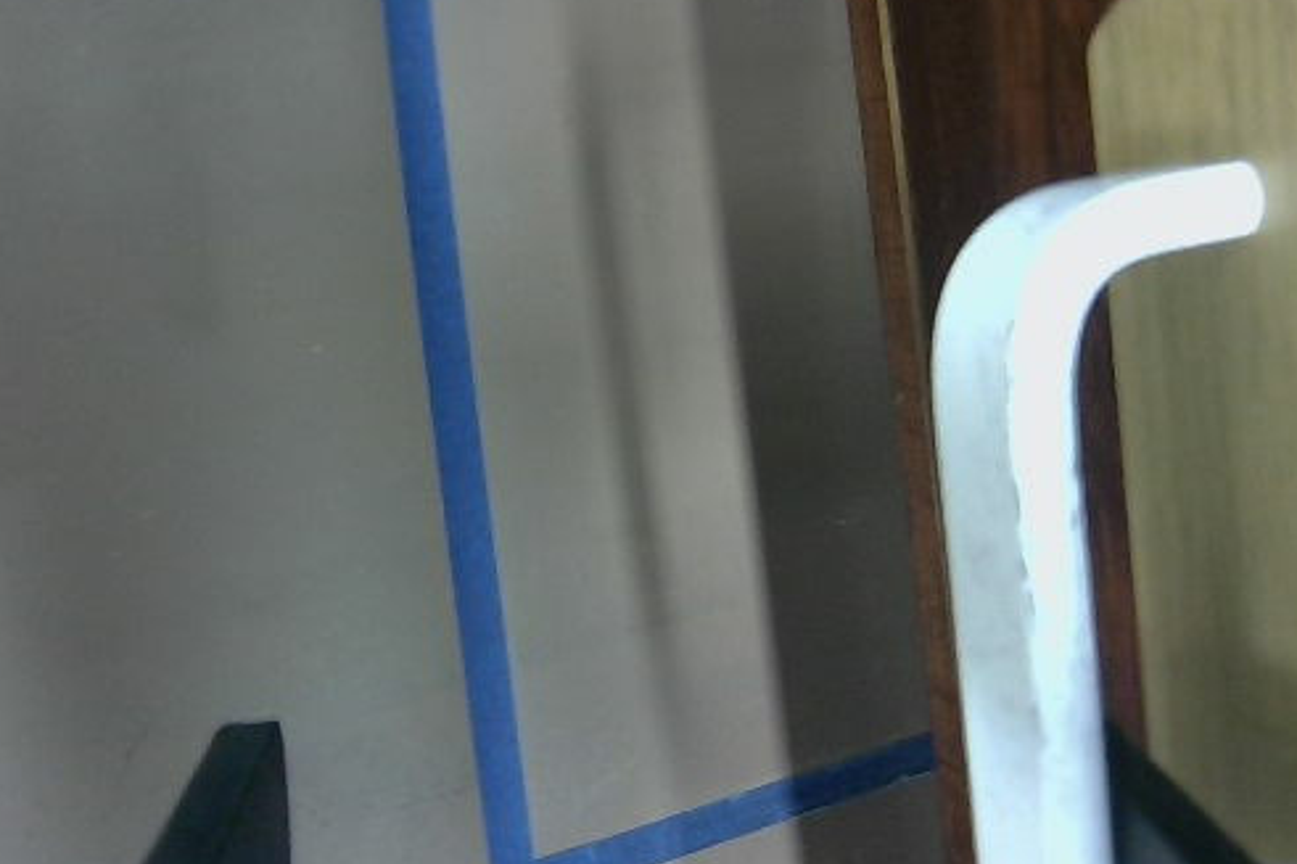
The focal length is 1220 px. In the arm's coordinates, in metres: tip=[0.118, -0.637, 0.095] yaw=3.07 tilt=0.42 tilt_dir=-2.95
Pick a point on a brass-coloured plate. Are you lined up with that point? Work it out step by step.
Brass-coloured plate: at (1216, 59)
Spot straight below the gripper: (432, 583)
Error right in the picture ≈ 0.055 m
Error up in the picture ≈ 0.084 m
Picture right, in the arm's axes = (cos(yaw), sin(yaw)) = (cos(3.07), sin(3.07)) = (-0.997, 0.072)
Picture up, in the arm's axes = (-sin(yaw), cos(yaw)) = (-0.072, -0.997)
Move = error right × picture right + error up × picture up = 0.055 × (-0.997, 0.072) + 0.084 × (-0.072, -0.997) = (-0.061, -0.080) m
New position = tip + move = (0.118, -0.637) + (-0.061, -0.080) = (0.057, -0.717) m
Distance to move = √((-0.061)² + (-0.080)²) = 0.101 m
Lined up (within 0.02 m)? 0.101 ≥ 0.02, so no
